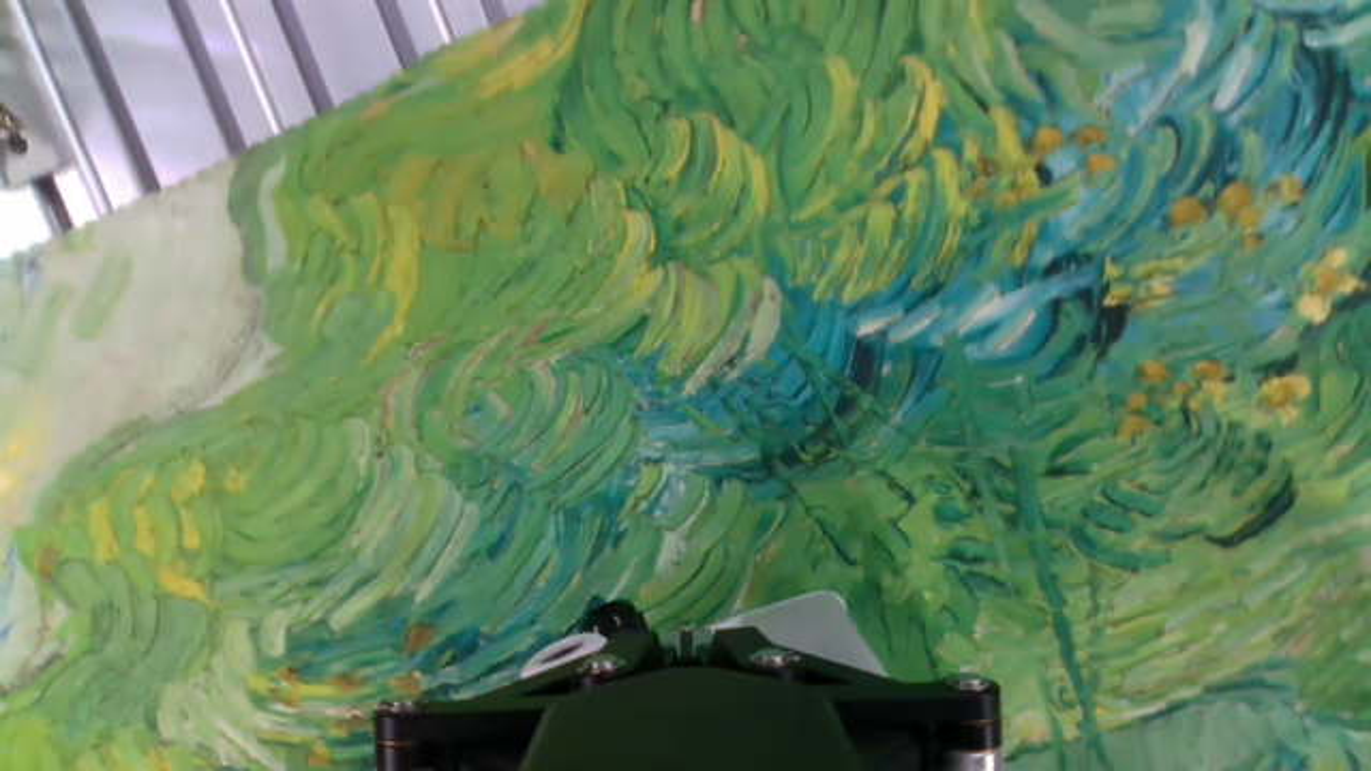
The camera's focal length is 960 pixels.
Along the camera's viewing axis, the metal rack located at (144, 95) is 15 inches out.
